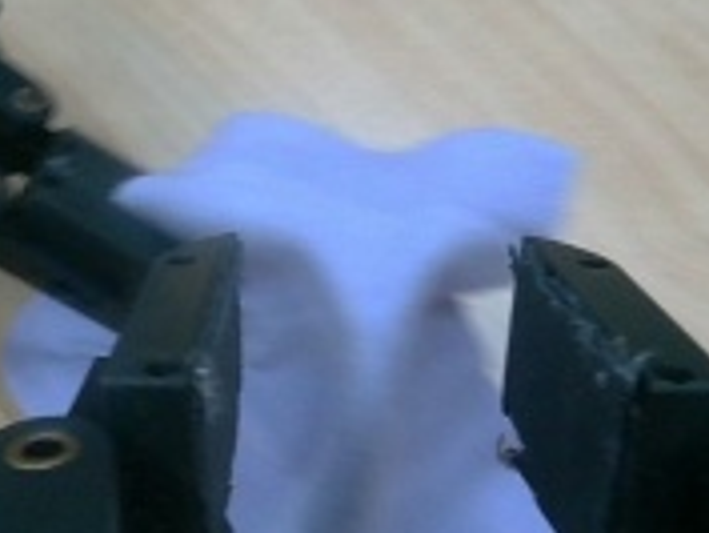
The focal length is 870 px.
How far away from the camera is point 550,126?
237 millimetres

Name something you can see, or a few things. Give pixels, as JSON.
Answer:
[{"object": "sock", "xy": [386, 394]}]

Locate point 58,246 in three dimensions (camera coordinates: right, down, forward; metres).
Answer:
(-0.050, -0.003, 0.143)

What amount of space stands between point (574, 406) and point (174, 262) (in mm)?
44

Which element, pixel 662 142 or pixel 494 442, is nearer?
pixel 494 442

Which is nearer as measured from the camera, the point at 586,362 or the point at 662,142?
the point at 586,362

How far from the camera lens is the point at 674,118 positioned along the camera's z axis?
0.788 feet

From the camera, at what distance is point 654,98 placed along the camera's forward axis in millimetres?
244

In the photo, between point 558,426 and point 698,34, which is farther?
point 698,34

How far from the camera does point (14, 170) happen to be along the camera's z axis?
0.159 metres

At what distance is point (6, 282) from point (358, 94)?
0.106 metres

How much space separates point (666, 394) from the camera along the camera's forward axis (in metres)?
0.074

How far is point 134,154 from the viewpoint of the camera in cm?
22.7

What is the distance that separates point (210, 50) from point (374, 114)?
0.052 metres

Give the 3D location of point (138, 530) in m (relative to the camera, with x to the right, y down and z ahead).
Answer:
(-0.019, 0.023, 0.074)

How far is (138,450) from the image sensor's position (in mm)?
72

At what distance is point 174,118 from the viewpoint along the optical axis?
23.4 cm

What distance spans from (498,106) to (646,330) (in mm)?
166
